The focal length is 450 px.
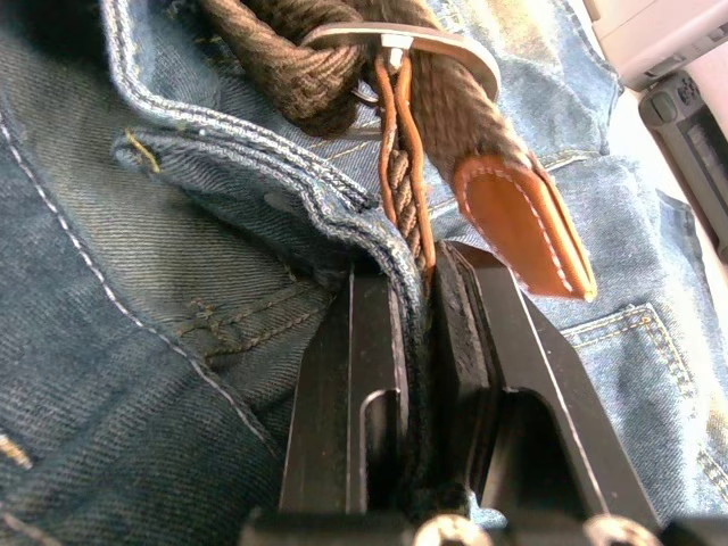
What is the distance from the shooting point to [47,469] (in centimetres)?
6.9

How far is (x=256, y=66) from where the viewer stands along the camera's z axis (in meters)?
0.094

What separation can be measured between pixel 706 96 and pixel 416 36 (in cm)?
49.0

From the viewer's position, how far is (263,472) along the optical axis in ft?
0.277

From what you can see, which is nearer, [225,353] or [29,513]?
[29,513]

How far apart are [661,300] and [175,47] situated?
230 mm

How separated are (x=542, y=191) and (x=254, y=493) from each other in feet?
0.245

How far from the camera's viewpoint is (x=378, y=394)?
5.9 cm

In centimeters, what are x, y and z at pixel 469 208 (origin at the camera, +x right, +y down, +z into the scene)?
(2.2, -1.3, 9.3)

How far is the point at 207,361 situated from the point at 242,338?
0.010m

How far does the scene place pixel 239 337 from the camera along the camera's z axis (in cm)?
10.3

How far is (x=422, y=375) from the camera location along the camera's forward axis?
7.2cm

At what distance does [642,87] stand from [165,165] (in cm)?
50.8

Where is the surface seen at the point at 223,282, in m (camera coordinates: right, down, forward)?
(-0.032, 0.003, 0.107)

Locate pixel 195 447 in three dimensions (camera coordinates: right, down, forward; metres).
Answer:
(-0.029, 0.031, 0.080)

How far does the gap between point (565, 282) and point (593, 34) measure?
1.450 ft

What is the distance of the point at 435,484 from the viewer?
0.067 meters

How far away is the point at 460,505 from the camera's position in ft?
0.204

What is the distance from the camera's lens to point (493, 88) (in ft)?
0.310

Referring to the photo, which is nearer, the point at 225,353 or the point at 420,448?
the point at 420,448

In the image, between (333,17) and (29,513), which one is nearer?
(29,513)
